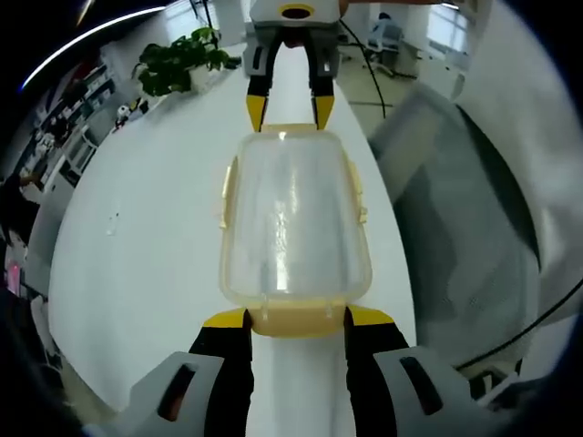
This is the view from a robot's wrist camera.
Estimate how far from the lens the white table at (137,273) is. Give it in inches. approximately 10.1 in
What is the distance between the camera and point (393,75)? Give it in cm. approximately 231.8 cm
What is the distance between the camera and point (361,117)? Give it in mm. approximately 1678 mm
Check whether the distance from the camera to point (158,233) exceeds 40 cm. no
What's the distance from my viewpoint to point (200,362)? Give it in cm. approximately 5.0 cm
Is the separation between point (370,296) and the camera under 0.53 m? yes
